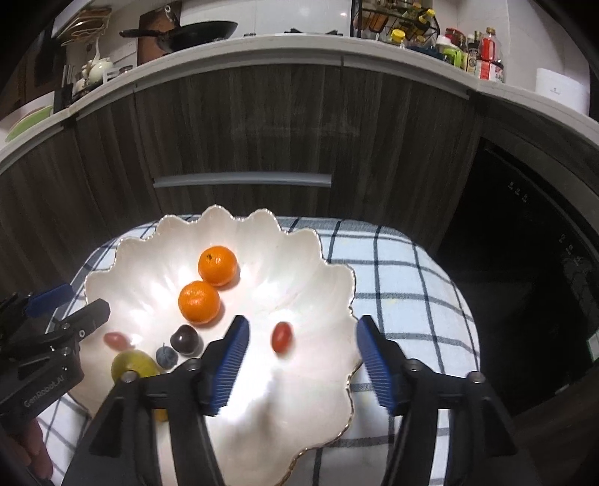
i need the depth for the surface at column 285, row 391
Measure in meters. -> 0.168
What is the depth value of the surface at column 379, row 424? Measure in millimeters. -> 151
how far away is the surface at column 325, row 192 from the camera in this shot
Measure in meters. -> 0.639
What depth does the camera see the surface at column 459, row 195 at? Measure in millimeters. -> 555
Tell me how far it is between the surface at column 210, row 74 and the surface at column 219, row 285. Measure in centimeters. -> 52.9
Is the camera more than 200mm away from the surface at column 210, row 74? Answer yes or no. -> yes
